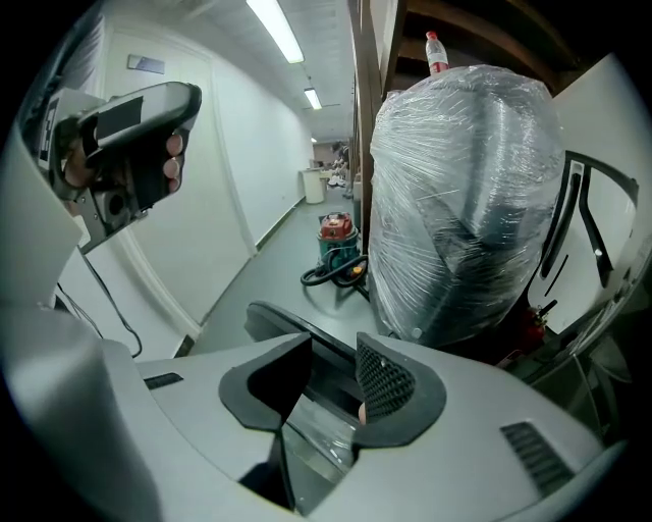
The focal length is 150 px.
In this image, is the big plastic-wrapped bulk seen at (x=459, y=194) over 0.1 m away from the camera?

yes

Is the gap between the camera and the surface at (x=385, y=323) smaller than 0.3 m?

no

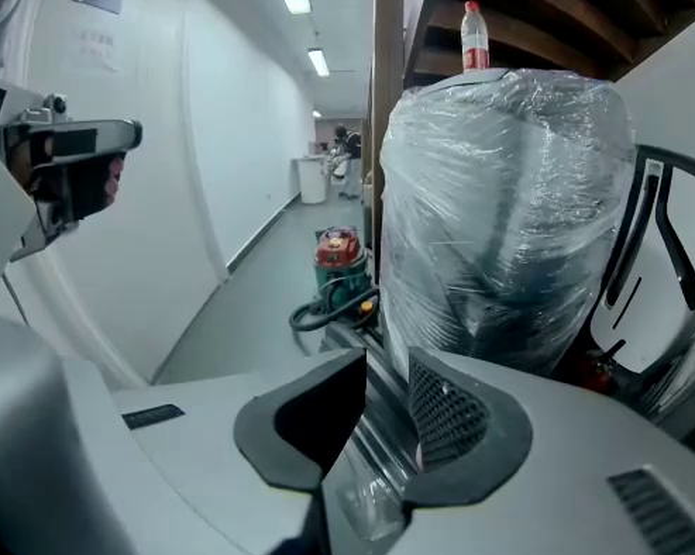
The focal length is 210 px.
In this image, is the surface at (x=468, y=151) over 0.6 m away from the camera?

no

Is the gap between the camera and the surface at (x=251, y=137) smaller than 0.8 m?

no

